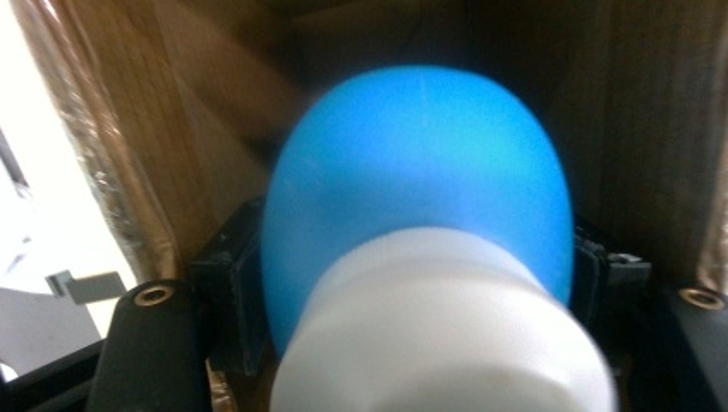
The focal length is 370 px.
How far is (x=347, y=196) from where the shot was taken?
0.071m

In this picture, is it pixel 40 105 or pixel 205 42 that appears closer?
pixel 205 42

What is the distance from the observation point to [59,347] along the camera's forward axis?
1130 millimetres

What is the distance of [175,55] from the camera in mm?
72

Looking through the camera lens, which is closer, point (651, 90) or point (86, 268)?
point (651, 90)

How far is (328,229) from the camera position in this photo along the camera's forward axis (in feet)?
0.236

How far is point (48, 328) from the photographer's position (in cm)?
110.6

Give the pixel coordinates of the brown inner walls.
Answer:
[172,103]

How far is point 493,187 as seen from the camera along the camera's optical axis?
2.80 inches

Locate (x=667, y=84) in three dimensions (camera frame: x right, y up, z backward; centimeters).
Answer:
(4.8, 1.9, -5.9)

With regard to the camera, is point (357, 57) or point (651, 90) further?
point (357, 57)

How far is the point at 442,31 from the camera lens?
0.193 metres

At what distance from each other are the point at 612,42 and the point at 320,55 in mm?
154

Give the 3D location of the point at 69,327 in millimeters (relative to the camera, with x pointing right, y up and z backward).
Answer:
(-879, -359, -1102)

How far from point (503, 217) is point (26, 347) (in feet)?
5.114

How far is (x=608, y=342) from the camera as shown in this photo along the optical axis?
75mm

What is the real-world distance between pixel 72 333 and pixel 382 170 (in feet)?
4.650
